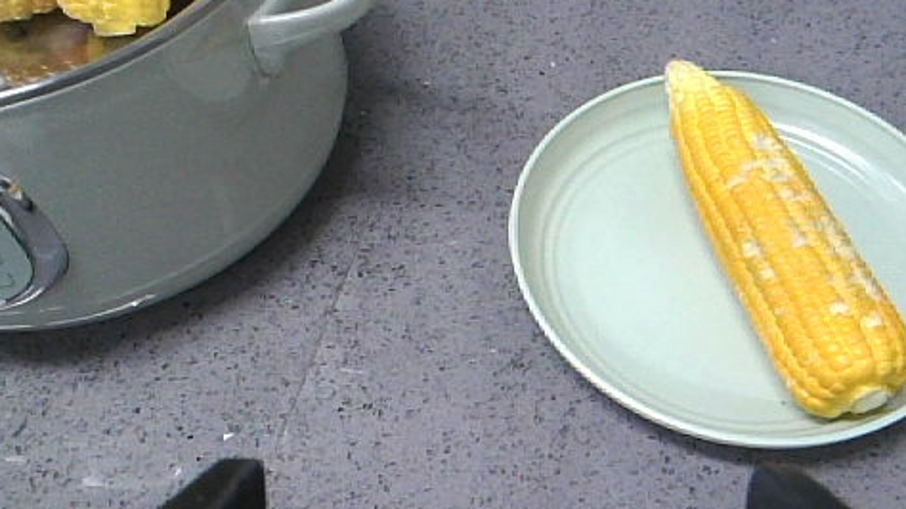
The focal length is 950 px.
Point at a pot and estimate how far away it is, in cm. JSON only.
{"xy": [86, 175], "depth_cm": 31.6}
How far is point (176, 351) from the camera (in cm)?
39.3
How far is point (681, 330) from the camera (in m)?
0.391
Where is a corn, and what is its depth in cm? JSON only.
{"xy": [834, 333], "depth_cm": 34.2}
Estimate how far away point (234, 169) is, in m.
0.357
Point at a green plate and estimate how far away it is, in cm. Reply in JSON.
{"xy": [622, 280], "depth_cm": 40.6}
